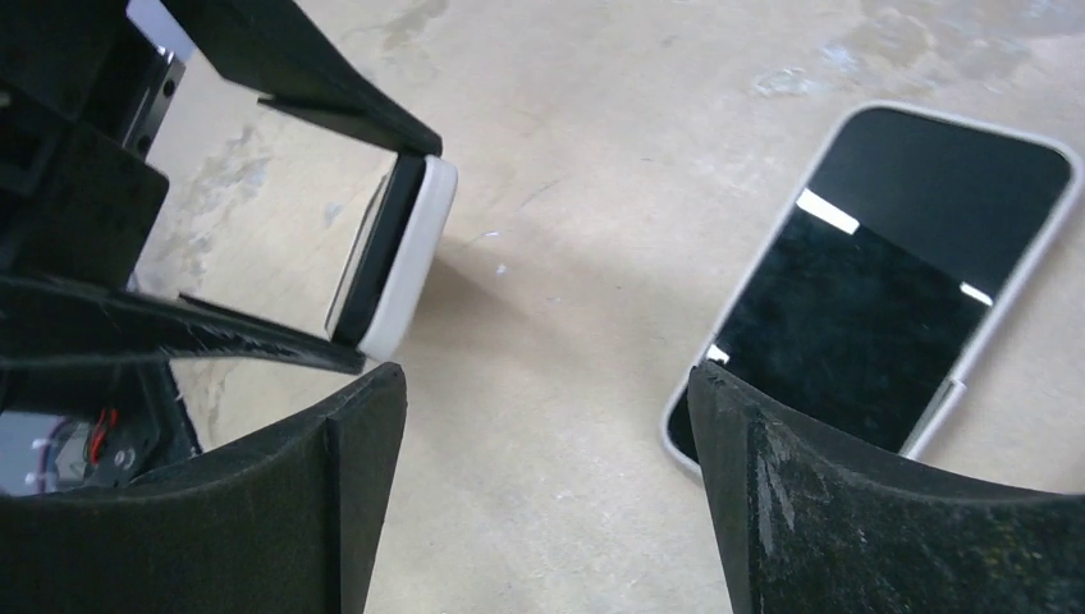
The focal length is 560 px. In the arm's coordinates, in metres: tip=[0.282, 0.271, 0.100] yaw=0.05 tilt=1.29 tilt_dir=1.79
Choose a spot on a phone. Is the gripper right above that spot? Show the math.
Phone: pixel (928, 207)
Spot straight below the gripper: (662, 418)
Error right in the image ≈ 0.102 m
Error up in the image ≈ 0.059 m
Image right, in the arm's axes = (cos(yaw), sin(yaw)) = (cos(0.05), sin(0.05)) = (0.999, 0.050)
Image up, in the arm's axes = (-sin(yaw), cos(yaw)) = (-0.050, 0.999)
Move = error right × image right + error up × image up = 0.102 × (0.999, 0.050) + 0.059 × (-0.050, 0.999) = (0.099, 0.064) m
Target = tip + move = (0.282, 0.271) + (0.099, 0.064) = (0.381, 0.335) m
Length of the move = √(0.099² + 0.064²) = 0.118 m
Lined up (within 0.02 m)? 0.118 ≥ 0.02, so no
